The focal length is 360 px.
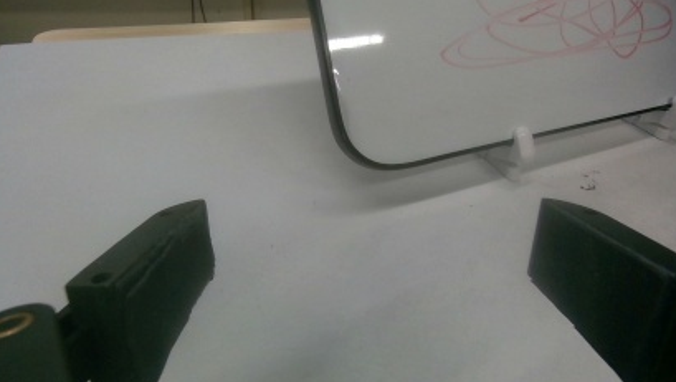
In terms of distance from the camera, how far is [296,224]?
204 mm

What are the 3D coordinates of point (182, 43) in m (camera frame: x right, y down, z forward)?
(-0.153, -0.145, 0.351)

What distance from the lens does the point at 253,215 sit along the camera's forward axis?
0.21 metres

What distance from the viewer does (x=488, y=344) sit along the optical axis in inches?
6.41

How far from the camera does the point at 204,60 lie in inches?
13.05

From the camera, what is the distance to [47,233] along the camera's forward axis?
0.18 metres

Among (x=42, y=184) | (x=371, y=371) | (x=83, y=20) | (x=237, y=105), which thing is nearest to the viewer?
(x=371, y=371)

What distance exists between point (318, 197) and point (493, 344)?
0.12 metres

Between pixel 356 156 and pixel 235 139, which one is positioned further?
pixel 235 139

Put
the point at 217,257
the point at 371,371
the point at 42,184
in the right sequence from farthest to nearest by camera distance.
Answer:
1. the point at 42,184
2. the point at 217,257
3. the point at 371,371

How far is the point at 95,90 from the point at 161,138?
87 mm

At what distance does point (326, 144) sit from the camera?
25.9cm

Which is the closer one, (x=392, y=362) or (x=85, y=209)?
(x=392, y=362)

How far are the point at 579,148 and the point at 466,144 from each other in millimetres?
131

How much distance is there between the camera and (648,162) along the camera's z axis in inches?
10.89

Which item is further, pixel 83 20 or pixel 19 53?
pixel 83 20

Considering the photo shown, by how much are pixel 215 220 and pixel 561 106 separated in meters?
0.24

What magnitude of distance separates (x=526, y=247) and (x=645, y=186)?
0.12m

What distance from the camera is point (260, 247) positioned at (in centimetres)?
19.1

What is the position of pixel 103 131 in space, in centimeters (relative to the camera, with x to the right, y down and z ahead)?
(-16.2, -4.1, 24.5)

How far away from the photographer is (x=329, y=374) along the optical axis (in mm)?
148

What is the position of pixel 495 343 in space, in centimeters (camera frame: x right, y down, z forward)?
(7.2, 7.0, 16.4)

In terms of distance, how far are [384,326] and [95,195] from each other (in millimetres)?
176
